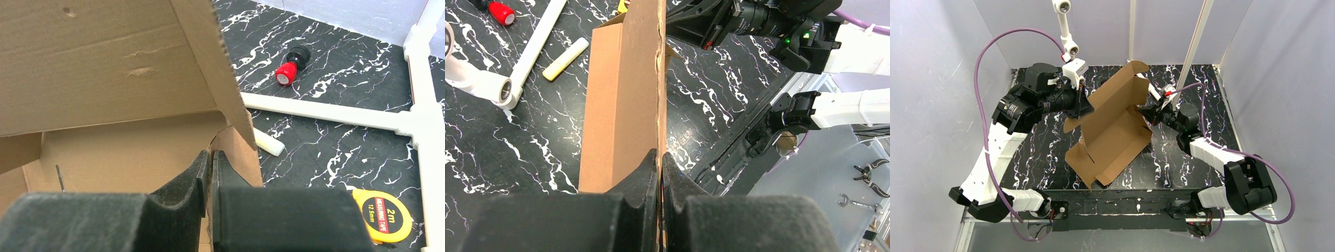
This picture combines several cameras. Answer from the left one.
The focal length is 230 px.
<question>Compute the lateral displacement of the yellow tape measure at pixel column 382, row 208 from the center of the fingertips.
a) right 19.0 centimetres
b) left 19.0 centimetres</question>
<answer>a</answer>
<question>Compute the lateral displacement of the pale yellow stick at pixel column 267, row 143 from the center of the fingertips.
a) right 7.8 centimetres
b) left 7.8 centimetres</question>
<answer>a</answer>
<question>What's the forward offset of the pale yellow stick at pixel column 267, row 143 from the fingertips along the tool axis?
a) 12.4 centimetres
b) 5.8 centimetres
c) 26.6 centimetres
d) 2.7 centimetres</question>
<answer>a</answer>
